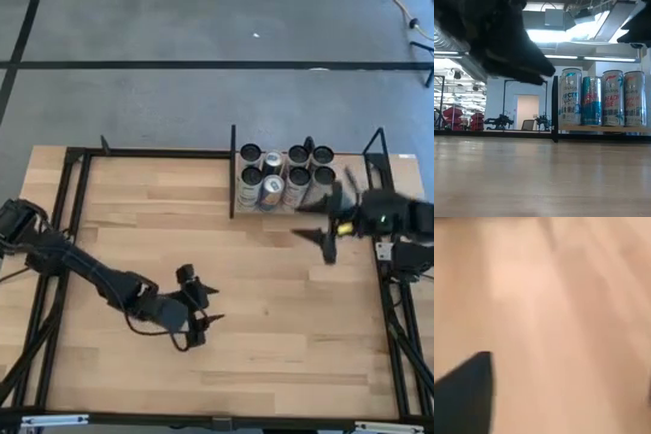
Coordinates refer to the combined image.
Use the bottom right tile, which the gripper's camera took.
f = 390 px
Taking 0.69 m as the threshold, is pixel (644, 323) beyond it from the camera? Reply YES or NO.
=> NO
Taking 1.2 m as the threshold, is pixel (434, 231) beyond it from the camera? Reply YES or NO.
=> NO
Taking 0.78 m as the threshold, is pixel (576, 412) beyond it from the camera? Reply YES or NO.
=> NO
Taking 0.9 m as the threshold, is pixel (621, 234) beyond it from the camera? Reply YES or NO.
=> NO
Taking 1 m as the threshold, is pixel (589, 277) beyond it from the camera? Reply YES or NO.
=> NO
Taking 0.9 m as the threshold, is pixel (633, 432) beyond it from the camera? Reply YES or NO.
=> NO
